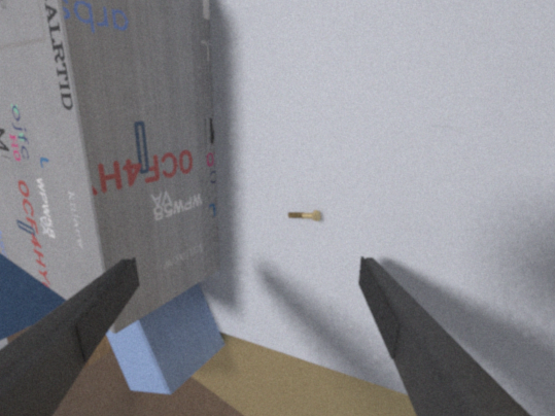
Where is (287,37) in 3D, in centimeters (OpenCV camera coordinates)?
(0.4, -7.2, 12.9)

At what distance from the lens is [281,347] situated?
0.596 feet

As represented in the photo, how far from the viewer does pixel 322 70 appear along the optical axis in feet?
0.41

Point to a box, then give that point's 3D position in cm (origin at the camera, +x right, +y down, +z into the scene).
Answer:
(89, 114), at (-6.7, -3.3, 11.1)

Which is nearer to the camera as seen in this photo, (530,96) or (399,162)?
(530,96)

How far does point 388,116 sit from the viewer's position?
11.6 centimetres

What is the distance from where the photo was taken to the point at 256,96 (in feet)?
0.47

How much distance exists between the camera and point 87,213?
123mm

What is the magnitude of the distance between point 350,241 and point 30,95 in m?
0.14

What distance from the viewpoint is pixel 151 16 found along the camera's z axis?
12.2cm

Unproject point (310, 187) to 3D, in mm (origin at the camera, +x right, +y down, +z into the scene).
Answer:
(15, -9, 143)

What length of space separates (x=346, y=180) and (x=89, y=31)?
0.11 meters

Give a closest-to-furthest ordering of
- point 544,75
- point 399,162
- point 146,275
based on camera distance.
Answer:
point 544,75 → point 399,162 → point 146,275

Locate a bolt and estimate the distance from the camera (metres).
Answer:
[309,215], 0.143 metres

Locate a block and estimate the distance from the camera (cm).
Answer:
(168, 343), 18.1 cm

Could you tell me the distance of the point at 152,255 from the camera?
14.8 cm

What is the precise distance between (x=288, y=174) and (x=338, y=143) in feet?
0.09

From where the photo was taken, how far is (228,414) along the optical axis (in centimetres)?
176.7

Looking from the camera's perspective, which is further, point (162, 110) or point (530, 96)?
point (162, 110)

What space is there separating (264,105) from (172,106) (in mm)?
41
